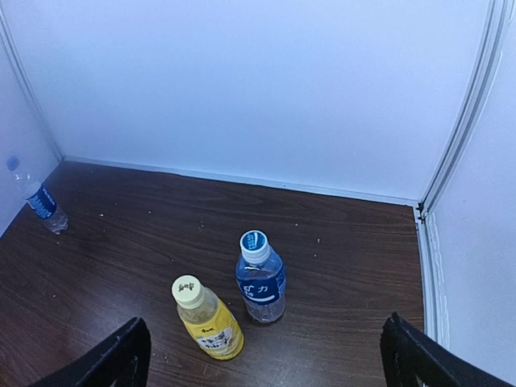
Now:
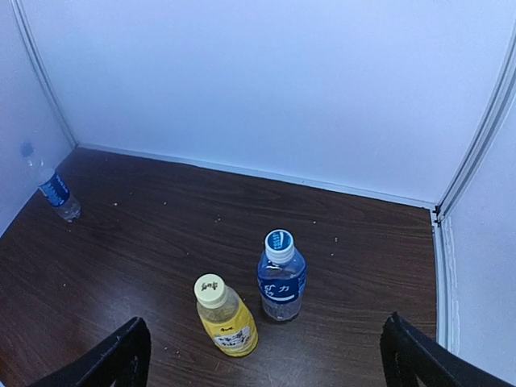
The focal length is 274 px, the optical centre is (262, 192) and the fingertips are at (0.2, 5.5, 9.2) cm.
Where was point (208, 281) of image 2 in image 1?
[185, 282]
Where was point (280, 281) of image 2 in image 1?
[259, 282]
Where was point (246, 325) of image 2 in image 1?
[228, 326]
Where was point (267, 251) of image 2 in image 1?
[242, 252]
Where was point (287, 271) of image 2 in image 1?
[264, 271]
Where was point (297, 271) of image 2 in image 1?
[274, 271]
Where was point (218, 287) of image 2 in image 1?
[195, 287]
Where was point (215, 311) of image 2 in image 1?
[194, 312]
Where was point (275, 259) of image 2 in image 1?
[251, 259]
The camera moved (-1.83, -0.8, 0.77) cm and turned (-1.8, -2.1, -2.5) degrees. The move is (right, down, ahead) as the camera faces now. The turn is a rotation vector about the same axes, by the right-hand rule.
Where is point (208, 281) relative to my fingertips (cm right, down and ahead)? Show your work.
Same point in image 1: (185, 282)
Lens distortion: too large to triangulate
Estimated depth ≈ 24.7 cm
Right of the camera ≈ -5.1 cm
Down from the camera ≈ 8.5 cm
From the fingertips = (right, down, depth) - fingertips = (-5.1, 8.5, 24.7) - (0.2, 5.5, 9.2) = (-5.3, 3.0, 15.5) cm
Between the fingers? no
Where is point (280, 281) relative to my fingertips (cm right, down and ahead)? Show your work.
Same point in image 1: (259, 282)
Lens distortion: too large to triangulate
Estimated depth ≈ 30.2 cm
Right of the camera ≈ 2.2 cm
Down from the camera ≈ 10.3 cm
From the fingertips = (right, down, depth) - fingertips = (2.2, 10.3, 30.2) - (0.2, 5.5, 9.2) = (2.0, 4.8, 21.0) cm
Between the fingers? no
